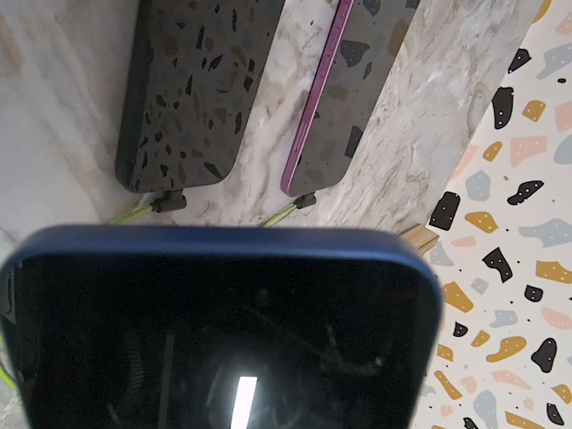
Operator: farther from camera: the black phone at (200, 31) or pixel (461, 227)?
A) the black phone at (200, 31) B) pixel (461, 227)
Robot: B) pixel (461, 227)
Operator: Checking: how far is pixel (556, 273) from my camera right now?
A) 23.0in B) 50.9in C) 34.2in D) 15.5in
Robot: A) 23.0in
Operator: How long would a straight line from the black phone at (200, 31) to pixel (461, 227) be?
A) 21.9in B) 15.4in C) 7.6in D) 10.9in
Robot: A) 21.9in
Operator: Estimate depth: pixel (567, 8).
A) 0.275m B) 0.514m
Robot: B) 0.514m
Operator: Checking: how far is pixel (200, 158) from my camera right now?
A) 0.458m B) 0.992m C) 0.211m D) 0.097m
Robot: C) 0.211m
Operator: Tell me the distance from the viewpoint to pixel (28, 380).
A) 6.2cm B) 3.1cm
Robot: A) 6.2cm
